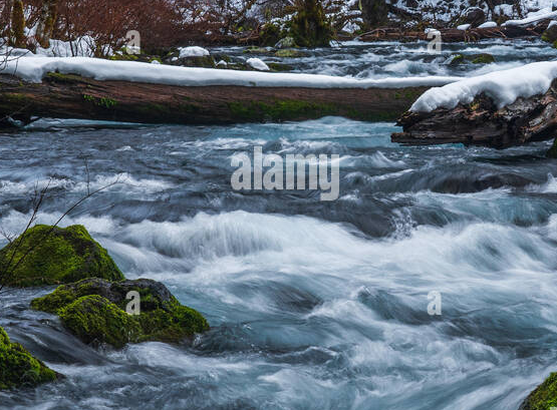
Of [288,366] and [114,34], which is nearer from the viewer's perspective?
[288,366]

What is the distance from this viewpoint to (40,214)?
9498 mm

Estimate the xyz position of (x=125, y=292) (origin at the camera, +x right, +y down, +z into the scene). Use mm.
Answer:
(-932, 535, 6303)

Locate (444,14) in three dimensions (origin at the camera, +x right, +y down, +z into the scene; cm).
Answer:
(484, -557, 3020)

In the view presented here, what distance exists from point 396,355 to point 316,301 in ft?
3.88

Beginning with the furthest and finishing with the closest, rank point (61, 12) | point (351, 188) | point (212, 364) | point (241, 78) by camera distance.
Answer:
point (61, 12) → point (241, 78) → point (351, 188) → point (212, 364)

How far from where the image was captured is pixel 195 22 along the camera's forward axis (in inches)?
1073

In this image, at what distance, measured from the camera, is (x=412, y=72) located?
62.6ft

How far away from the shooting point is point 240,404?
17.7ft

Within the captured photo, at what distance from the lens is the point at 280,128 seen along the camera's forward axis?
14.3 metres

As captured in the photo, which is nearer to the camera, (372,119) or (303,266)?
(303,266)

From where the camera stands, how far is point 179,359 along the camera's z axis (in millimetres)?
5979

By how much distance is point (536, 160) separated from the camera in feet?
38.1

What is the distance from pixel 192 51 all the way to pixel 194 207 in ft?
31.4

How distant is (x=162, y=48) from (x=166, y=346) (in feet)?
56.7

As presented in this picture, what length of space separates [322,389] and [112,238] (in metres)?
3.48

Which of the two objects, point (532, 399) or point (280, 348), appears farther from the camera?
point (280, 348)

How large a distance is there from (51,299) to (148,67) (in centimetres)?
800

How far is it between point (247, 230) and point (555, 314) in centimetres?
283

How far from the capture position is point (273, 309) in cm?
721

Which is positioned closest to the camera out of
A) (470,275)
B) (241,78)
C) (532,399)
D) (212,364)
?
(532,399)

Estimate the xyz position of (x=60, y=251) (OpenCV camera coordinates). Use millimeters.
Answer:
(-1472, 313, 6978)

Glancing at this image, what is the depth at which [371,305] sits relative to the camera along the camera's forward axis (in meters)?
7.21
